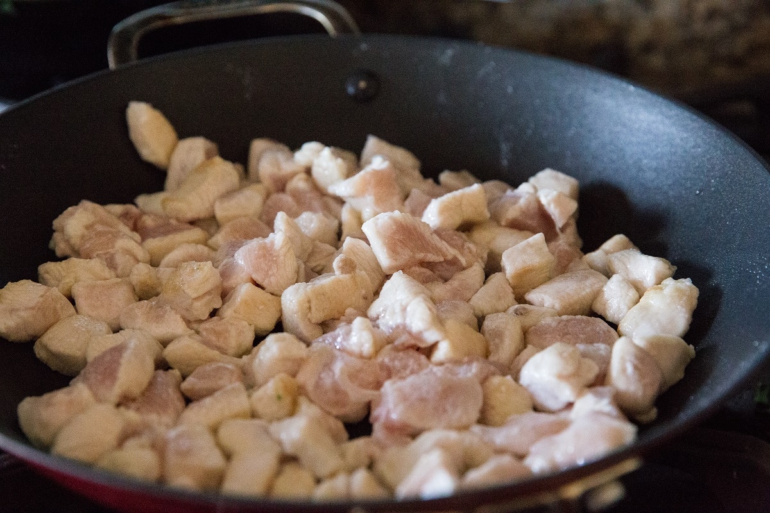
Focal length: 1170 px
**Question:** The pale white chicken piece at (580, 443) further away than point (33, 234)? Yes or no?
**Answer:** no

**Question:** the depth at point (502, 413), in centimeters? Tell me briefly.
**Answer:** The range from the camera to point (502, 413) is 42.3 centimeters.

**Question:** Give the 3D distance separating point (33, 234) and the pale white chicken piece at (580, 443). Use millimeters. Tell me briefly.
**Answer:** distance from point (33, 234) to the pale white chicken piece at (580, 443) is roughly 254 millimeters

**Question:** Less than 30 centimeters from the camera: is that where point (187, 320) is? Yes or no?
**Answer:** no

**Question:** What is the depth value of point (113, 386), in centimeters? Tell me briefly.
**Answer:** Point (113, 386) appears at a camera distance of 41.6 centimeters.

